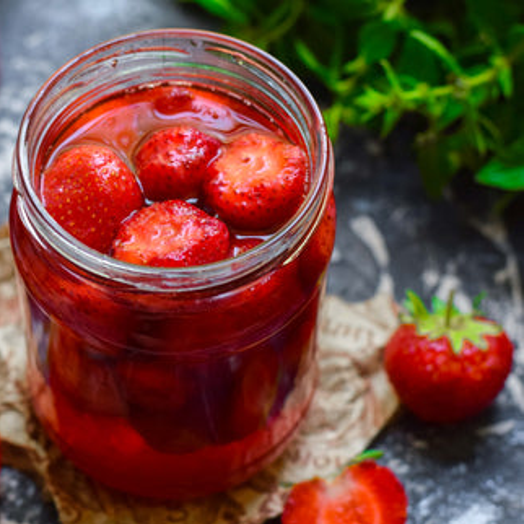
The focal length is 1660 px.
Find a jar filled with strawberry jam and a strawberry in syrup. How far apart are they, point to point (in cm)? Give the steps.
Jar filled with strawberry jam: pixel (173, 257), depth ≈ 40.8 cm
Strawberry in syrup: pixel (257, 183), depth ≈ 41.8 cm
Difference in the image plane ≈ 2.9 cm
Depth difference = 41.8 - 40.8 = 1.0 cm
Straight-line distance = √(difference in the image plane² + depth difference²) = √(2.9² + 1.0²) = 3.1 cm
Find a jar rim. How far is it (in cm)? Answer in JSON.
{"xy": [196, 272], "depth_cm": 39.4}
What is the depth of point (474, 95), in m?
0.52
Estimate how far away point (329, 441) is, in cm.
49.3
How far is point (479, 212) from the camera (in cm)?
54.0
